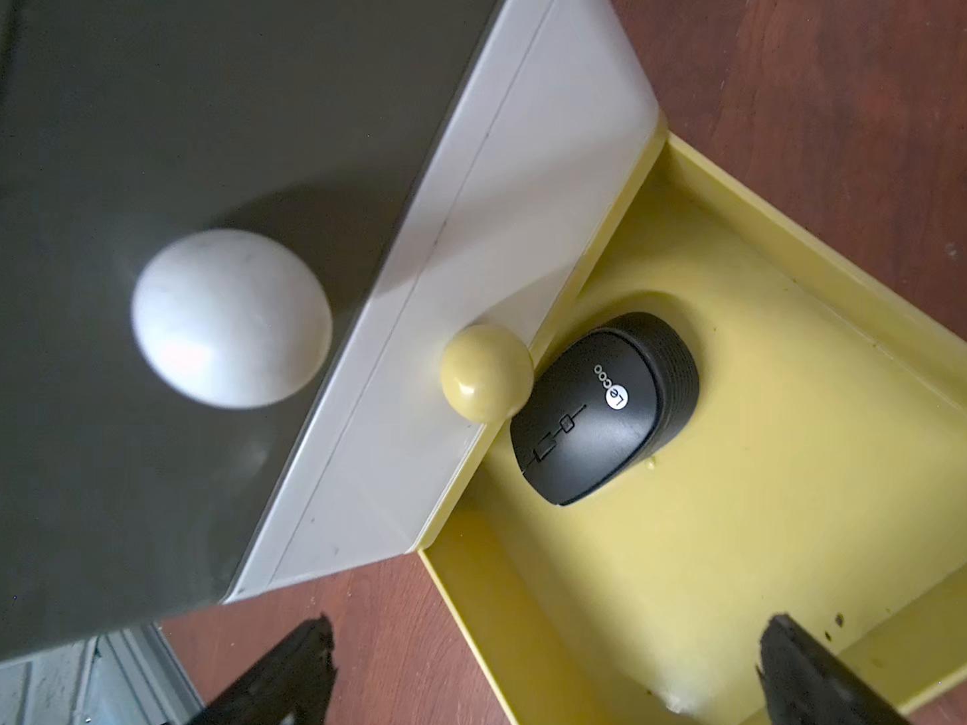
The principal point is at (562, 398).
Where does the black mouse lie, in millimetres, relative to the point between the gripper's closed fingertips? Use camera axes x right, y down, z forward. 26, -46, 94
